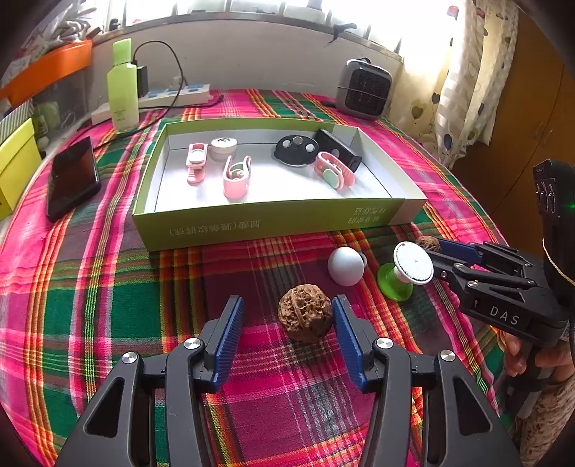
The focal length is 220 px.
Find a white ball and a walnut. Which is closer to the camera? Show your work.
White ball: pixel (346, 265), depth ≈ 13.4 cm
Walnut: pixel (304, 310), depth ≈ 10.9 cm
Compare the depths: 10.9 < 13.4
Answer: walnut
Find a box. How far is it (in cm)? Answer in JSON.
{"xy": [286, 200], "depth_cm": 13.4}
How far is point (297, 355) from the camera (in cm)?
11.4
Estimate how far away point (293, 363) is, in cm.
11.1
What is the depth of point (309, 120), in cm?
23.5
